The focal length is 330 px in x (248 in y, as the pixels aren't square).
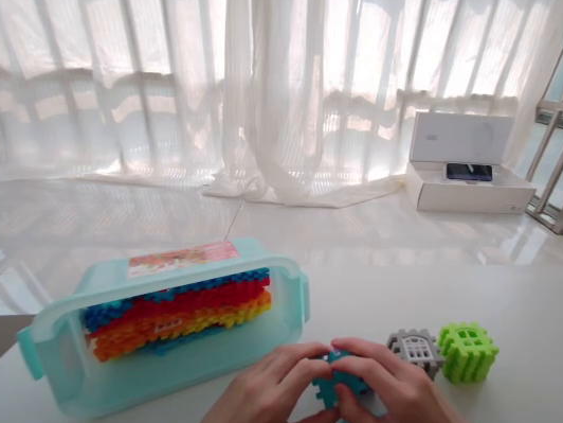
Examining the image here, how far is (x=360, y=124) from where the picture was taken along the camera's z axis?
3.313 feet

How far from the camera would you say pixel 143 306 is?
0.447 meters

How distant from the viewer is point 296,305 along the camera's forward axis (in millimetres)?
447

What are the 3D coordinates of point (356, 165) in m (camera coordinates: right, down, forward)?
(0.269, -0.218, 1.146)

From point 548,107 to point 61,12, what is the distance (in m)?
1.381

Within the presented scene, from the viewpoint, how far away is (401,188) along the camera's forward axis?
1147mm

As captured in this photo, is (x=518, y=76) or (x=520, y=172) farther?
(x=520, y=172)

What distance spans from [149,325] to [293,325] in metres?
0.171

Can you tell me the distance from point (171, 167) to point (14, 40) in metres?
0.566

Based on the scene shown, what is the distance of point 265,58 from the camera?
84.1 cm

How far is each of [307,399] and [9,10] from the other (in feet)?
4.109

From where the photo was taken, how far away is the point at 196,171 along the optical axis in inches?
45.71

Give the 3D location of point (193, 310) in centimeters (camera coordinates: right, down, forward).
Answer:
(-10.3, 15.8, 47.4)

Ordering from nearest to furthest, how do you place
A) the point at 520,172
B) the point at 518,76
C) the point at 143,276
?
the point at 143,276 → the point at 518,76 → the point at 520,172

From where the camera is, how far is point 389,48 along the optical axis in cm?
83.2

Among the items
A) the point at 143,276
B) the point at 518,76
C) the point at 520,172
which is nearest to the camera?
the point at 143,276

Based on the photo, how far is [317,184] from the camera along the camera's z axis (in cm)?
114.1

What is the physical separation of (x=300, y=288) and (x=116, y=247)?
3.994ft

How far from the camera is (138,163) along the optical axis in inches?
47.38

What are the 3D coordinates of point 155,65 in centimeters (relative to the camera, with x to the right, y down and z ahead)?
(-34.8, -54.4, 95.5)

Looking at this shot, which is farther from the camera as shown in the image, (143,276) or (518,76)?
(518,76)

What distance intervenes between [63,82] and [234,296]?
3.270 ft

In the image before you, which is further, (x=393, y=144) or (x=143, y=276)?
(x=393, y=144)
